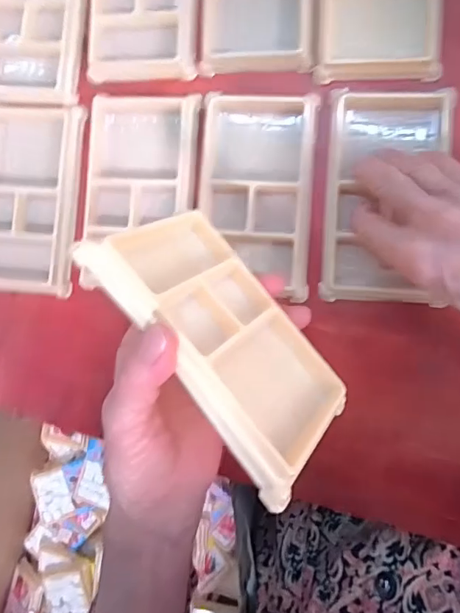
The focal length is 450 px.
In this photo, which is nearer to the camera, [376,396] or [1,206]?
[376,396]

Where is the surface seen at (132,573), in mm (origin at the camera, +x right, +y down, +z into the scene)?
(-49, 136, 256)

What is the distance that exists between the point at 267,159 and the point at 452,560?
30.1 cm

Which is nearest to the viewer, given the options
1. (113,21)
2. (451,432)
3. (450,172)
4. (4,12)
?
(450,172)

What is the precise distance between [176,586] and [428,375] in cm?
19.5

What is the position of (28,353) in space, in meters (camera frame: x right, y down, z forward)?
(-0.147, 0.032, 0.356)

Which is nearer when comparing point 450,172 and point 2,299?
point 450,172

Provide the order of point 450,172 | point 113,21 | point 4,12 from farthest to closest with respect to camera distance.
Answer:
point 4,12, point 113,21, point 450,172

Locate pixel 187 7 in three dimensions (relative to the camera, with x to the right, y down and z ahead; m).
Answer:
(-0.029, -0.209, 0.296)

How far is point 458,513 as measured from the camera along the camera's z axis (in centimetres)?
28.0

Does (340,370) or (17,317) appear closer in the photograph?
(340,370)

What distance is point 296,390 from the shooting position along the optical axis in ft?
0.750

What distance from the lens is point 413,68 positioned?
0.265 m

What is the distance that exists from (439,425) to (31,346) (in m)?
0.291

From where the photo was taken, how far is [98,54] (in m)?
0.317

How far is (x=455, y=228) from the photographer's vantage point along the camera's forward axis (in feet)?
0.641

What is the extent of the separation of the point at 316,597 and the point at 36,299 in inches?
11.42

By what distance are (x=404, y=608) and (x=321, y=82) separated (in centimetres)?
34.5

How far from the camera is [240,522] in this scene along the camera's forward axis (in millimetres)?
381

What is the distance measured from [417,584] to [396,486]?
70 millimetres

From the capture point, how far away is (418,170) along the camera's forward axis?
0.227 metres

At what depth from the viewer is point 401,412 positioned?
28.7 cm

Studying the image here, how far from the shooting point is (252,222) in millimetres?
295
